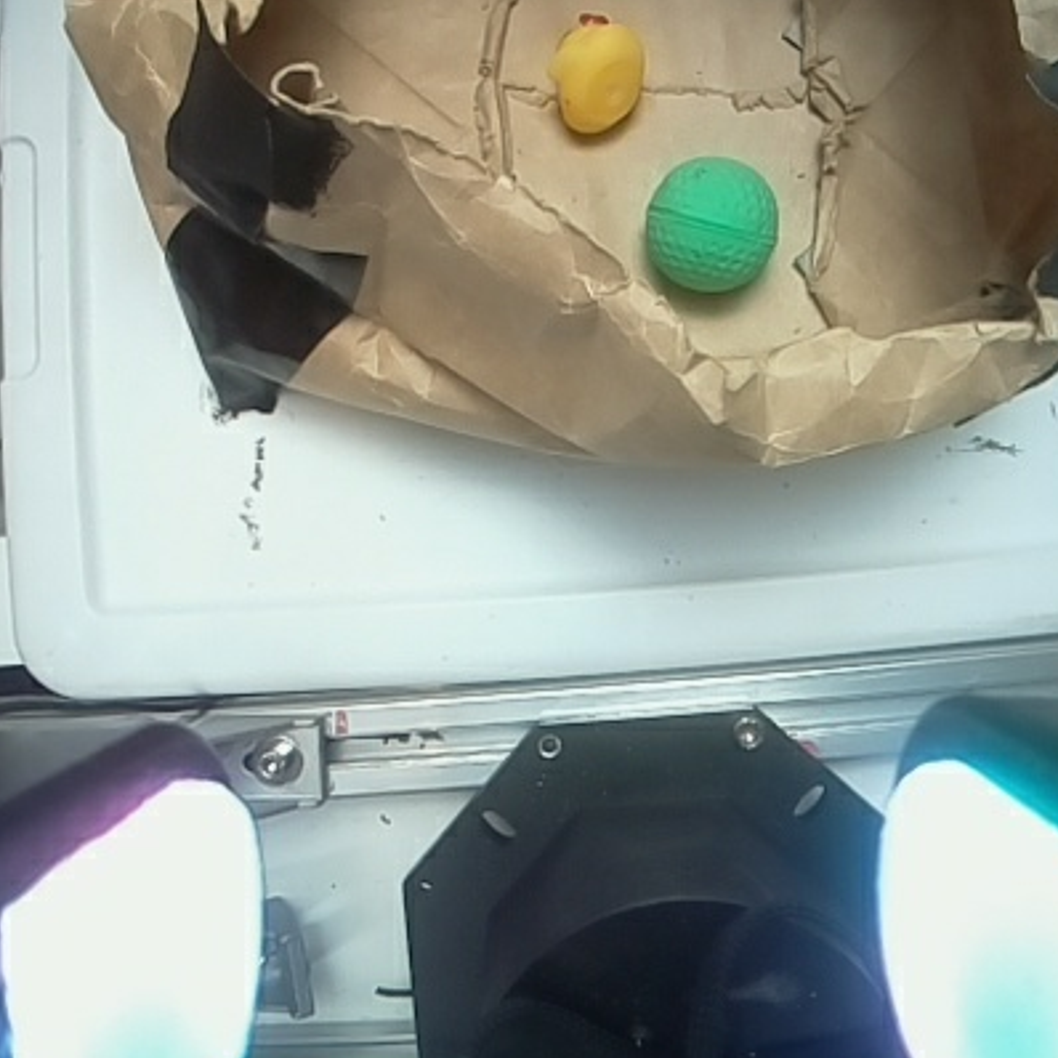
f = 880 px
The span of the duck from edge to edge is 3.1 centimeters.
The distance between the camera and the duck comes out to 27.5 centimeters.
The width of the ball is 3.9 centimeters.
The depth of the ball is 26.2 centimeters.
